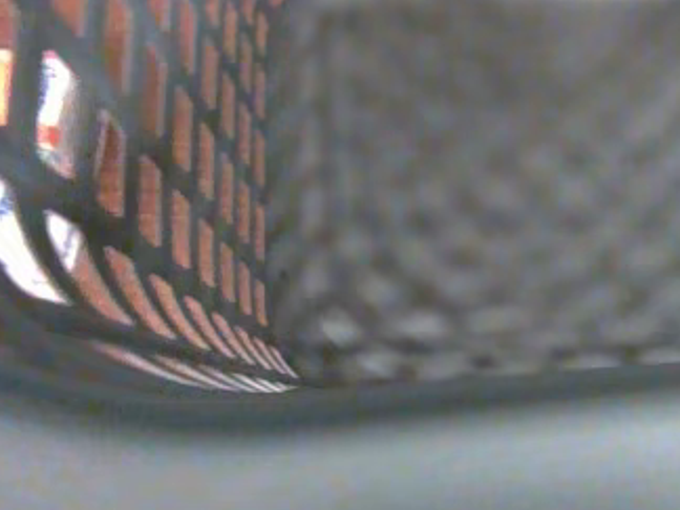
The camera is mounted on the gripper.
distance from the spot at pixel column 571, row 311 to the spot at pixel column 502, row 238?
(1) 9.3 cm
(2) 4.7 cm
2
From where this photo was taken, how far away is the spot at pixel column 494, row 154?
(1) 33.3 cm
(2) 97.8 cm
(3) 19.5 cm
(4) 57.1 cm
1
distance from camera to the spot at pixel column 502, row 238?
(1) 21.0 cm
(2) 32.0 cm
2
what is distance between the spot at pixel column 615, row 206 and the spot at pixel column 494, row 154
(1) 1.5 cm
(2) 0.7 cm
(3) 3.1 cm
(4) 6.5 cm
4
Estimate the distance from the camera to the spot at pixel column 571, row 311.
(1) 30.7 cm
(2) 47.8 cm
1
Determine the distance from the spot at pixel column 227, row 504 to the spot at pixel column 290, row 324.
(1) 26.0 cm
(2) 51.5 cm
1
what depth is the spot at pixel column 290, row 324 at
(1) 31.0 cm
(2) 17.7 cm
1
